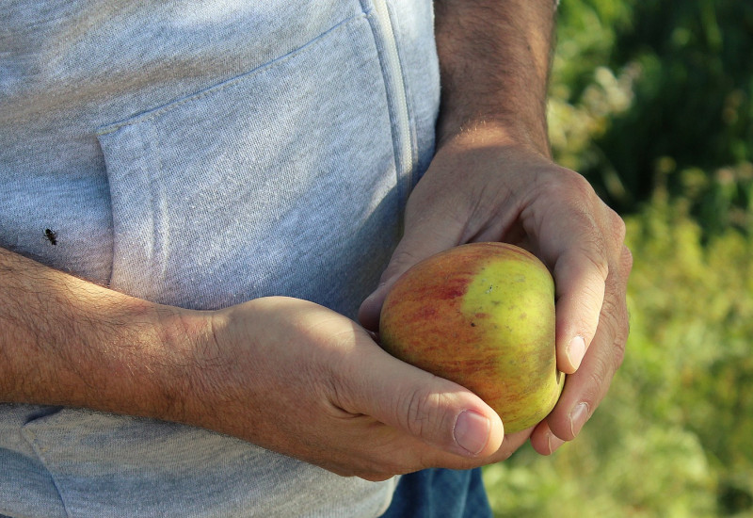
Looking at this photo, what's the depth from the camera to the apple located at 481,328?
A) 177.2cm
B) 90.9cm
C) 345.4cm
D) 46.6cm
D) 46.6cm
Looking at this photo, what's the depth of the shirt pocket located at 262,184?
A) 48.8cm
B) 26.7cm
A) 48.8cm
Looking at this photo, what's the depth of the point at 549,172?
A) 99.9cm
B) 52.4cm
B) 52.4cm
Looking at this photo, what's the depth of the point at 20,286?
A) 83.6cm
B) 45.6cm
B) 45.6cm
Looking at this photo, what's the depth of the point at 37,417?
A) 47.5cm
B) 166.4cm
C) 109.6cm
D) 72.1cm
A) 47.5cm
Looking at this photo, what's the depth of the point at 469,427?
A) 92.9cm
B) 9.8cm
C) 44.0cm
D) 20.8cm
C) 44.0cm
